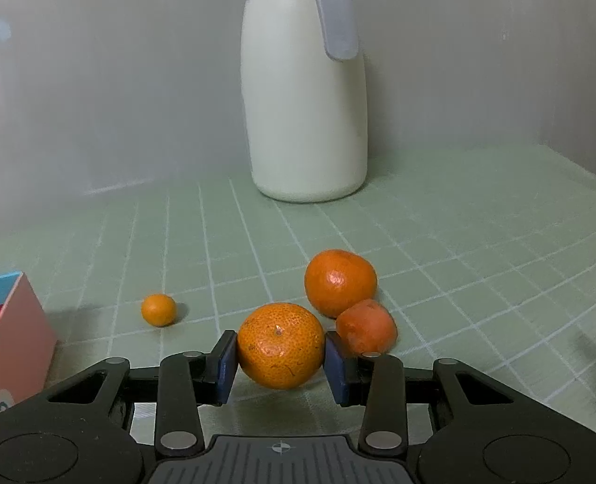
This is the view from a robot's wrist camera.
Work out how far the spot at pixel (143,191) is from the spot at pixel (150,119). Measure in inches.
3.8in
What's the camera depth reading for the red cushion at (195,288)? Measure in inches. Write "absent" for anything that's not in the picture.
absent
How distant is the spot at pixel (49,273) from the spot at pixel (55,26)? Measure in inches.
12.0in
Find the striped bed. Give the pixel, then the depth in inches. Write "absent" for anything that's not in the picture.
absent
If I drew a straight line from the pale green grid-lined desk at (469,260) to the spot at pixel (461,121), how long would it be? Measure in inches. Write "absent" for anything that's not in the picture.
13.5in
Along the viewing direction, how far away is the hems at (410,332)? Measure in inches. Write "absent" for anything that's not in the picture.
absent
